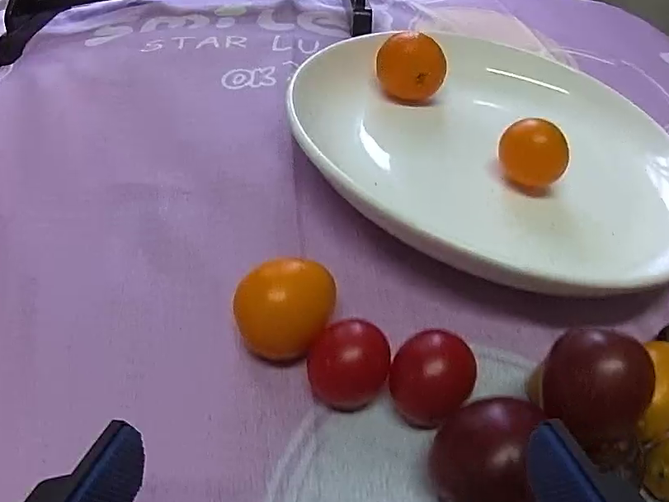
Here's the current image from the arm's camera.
Q: If the purple cloth @ (13, 266) marks the destination, how far should the small orange tomato @ (284, 303) travel left/right, up/down and forward/back as the camera sees it?
A: left: 5.4 in, then up: 0.6 in, then forward: 1.3 in
Q: Considering the gripper fingers open to 2 in, is the small orange tomato @ (284, 303) too wide to fit between them?
A: nope
Q: From the camera's view, to reach the white plate @ (628, 218), which way must the small orange tomato @ (284, 303) travel horizontally?
A: right
Q: The white plate @ (628, 218) doesn't move. Which direction in the frame, up or down, does the small orange tomato @ (284, 303) have to travel to reach it?
A: up
Q: Would getting the white plate @ (628, 218) to the small orange tomato @ (284, 303) involve moving it closer to the camera or farther from the camera?
A: closer
